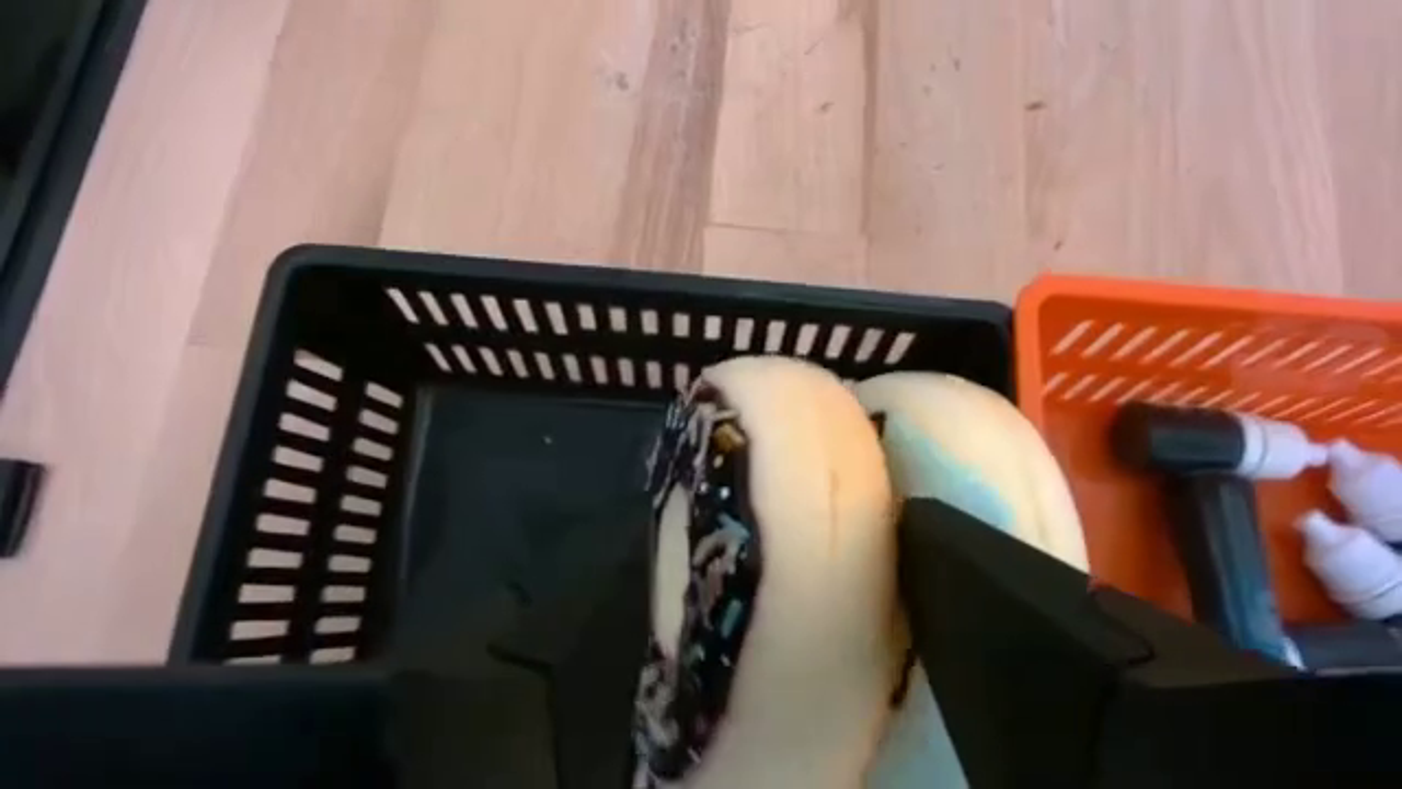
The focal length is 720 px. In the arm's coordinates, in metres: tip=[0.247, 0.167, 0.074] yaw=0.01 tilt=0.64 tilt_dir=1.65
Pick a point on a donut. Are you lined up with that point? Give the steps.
Donut: pixel (772, 546)
Where the gripper would land if lowered vertically: (774, 522)
Gap right in the image: about -0.001 m
Gap up in the image: about -0.005 m
Image right, in the arm's axes = (cos(yaw), sin(yaw)) = (cos(0.01), sin(0.01)) = (1.000, 0.010)
Image up, in the arm's axes = (-sin(yaw), cos(yaw)) = (-0.010, 1.000)
Move = gap right * image right + gap up * image up = -0.001 * (1.000, 0.010) + (-0.005) * (-0.010, 1.000) = (-0.001, -0.005) m
New position = tip + move = (0.247, 0.167) + (-0.001, -0.005) = (0.246, 0.162) m
Length of the move = sqrt((-0.001)^2 + (-0.005)^2) = 0.005 m
Lined up (within 0.02 m)? 0.005 < 0.02, so yes
